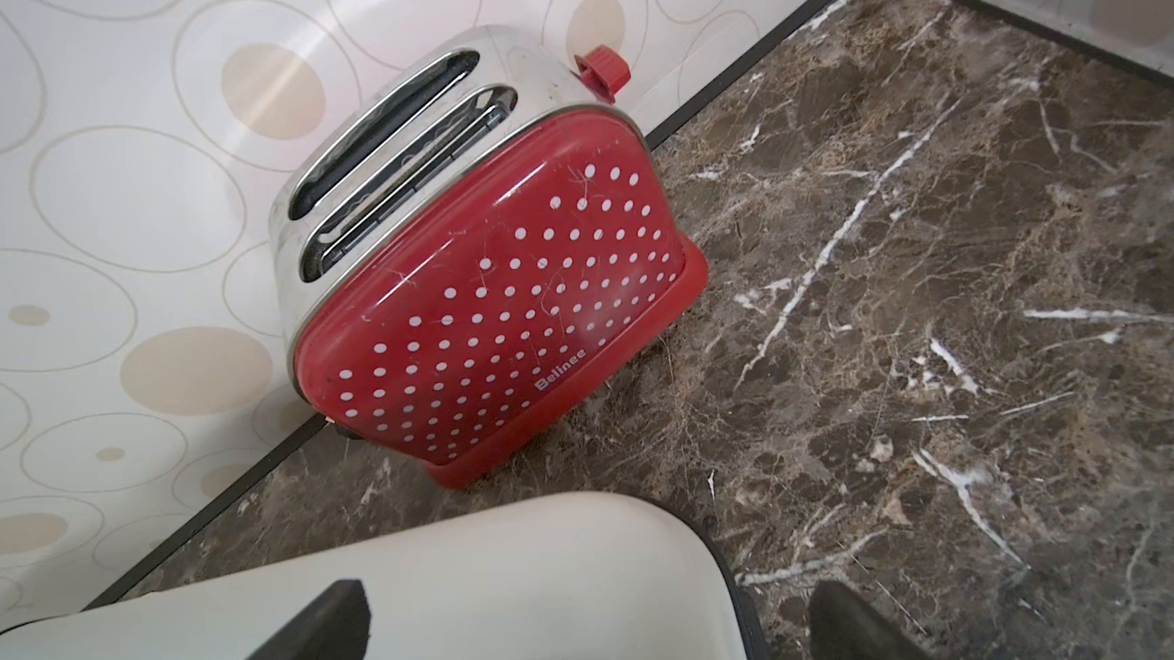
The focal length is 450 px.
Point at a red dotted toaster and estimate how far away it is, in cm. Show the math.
Location: (488, 261)
Edges: (304, 397), (630, 120)
Span in the image = sqrt((630 - 304)^2 + (397 - 120)^2) = 428 px
Real span: about 23.0 cm
Distance = focal length * real span / span in the image = 450 * 23.0 / 428 = 24.2 cm
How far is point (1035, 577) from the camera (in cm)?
24.9
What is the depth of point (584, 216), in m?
0.254
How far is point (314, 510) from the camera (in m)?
0.429
